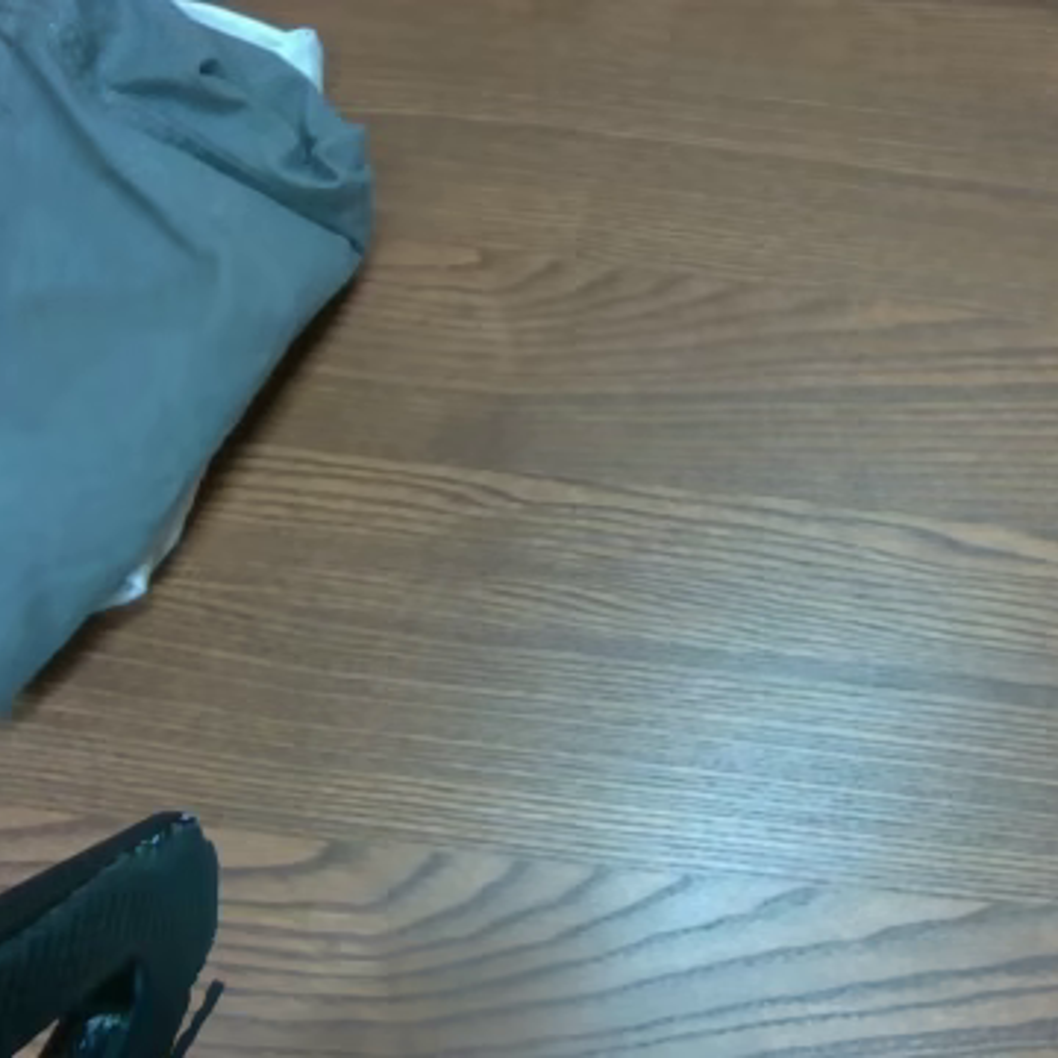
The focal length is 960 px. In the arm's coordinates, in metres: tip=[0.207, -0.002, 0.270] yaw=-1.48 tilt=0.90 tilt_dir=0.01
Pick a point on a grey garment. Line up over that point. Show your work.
Grey garment: at (54, 180)
Going straight down, the gripper lands at: (582, 944)
Offset right in the picture ≈ -0.221 m
Offset up in the picture ≈ 0.267 m
Picture right, in the arm's axes = (cos(yaw), sin(yaw)) = (cos(-1.48), sin(-1.48)) = (0.091, -0.996)
Picture up, in the arm's axes = (-sin(yaw), cos(yaw)) = (0.996, 0.091)
Move = offset right × picture right + offset up × picture up = -0.221 × (0.091, -0.996) + 0.267 × (0.996, 0.091) = (0.246, 0.244) m
Goal = tip + move = (0.207, -0.002) + (0.246, 0.244) = (0.453, 0.242) m
Distance to move = √(0.246² + 0.244²) = 0.346 m
Lined up before the move (within 0.02 m)? 0.346 ≥ 0.02, so no
